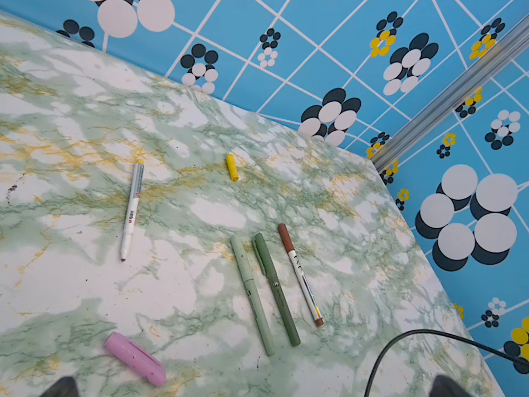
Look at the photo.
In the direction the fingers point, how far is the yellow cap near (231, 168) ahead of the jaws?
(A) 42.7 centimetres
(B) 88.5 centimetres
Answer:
A
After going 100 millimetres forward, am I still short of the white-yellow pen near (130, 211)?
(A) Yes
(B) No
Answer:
A
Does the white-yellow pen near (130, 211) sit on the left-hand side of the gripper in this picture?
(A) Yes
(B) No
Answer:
A
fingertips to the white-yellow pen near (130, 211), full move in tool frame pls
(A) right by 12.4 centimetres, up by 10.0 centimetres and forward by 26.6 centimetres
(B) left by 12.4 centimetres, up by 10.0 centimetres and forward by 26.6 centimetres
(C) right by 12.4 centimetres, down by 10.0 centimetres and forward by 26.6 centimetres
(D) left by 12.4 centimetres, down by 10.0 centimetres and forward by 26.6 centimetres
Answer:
D
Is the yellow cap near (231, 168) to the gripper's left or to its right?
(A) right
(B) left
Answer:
B
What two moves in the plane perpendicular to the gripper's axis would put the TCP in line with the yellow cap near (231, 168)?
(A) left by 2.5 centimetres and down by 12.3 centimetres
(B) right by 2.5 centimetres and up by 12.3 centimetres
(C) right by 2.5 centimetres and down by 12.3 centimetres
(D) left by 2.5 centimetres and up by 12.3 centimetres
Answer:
A
